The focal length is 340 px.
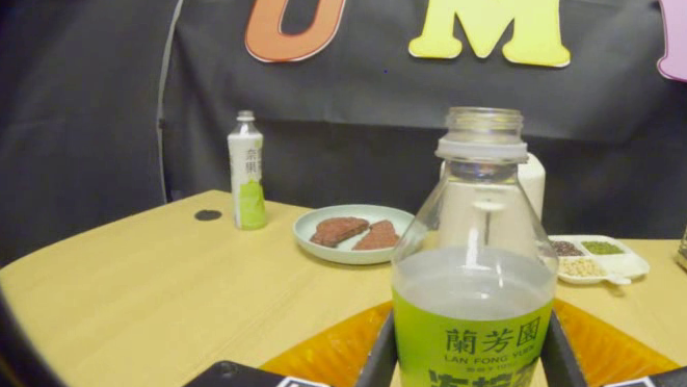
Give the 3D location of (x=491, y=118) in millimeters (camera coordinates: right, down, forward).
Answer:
(50, -30, 104)

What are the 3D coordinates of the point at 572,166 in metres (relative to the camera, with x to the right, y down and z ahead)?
(0.433, -0.056, 0.532)

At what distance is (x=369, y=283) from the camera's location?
0.394 m

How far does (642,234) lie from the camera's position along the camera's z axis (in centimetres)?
48.9

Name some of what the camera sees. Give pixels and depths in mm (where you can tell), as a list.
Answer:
- clear juice bottle [473,332]
- white cup [534,184]: 322 mm
- orange mat [319,353]: 111 mm

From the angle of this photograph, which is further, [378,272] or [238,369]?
[378,272]

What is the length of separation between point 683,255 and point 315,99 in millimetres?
778

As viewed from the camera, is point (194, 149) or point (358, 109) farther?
point (194, 149)

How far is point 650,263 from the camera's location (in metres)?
0.333

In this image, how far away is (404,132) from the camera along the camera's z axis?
649 millimetres

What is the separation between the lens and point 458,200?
0.110 m

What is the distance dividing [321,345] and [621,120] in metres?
0.685

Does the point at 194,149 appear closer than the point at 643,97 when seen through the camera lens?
No

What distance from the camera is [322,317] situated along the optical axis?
0.323m

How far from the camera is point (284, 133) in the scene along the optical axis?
757 millimetres

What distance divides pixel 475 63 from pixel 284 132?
0.450 metres

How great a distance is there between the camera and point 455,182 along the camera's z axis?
0.368 feet

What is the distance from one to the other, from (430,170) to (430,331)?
1.867 ft
